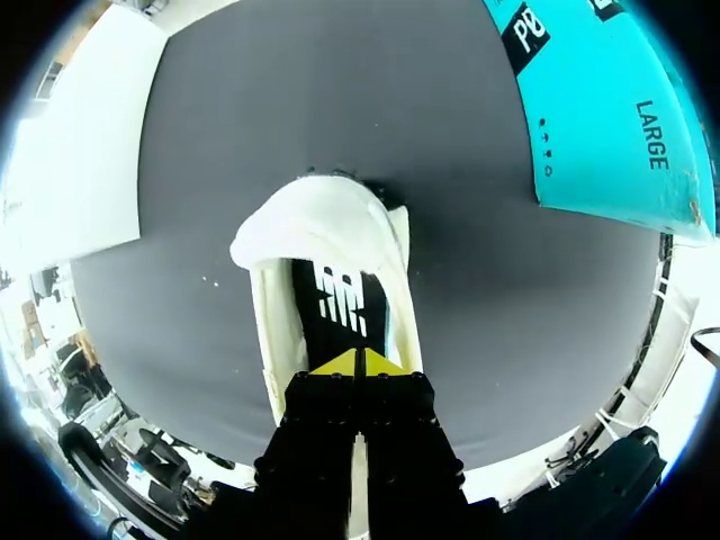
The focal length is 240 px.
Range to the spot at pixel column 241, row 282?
0.188 m.
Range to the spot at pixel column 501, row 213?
0.167 m.
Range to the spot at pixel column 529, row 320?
0.186 m.
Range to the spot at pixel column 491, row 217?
0.168 m.
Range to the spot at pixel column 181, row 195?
0.173 m.
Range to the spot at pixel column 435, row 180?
0.165 m.
